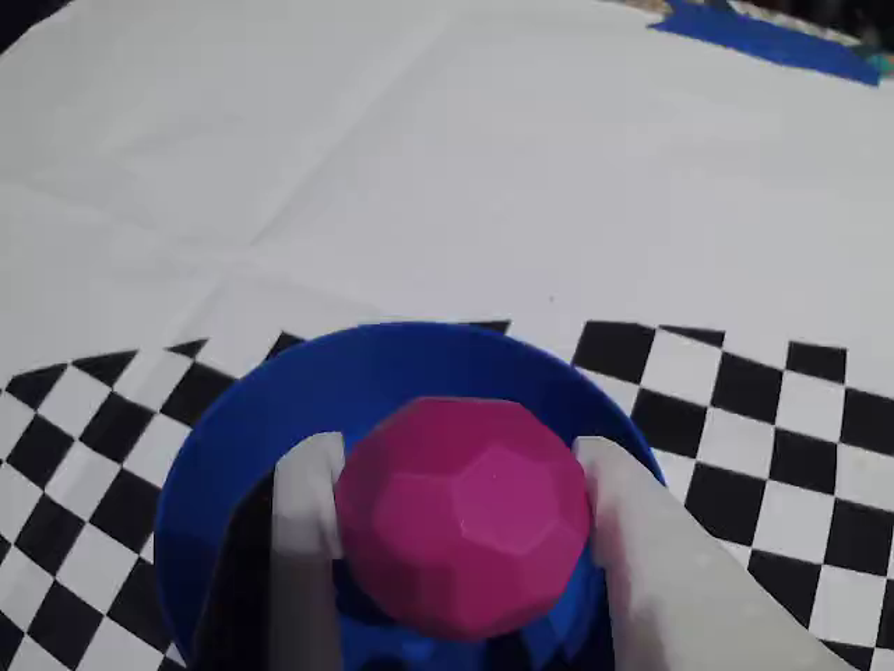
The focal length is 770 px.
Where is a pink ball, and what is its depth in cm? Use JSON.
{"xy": [464, 509], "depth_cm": 9.5}
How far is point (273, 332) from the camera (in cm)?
21.7
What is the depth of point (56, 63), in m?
0.350
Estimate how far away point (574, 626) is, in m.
0.159
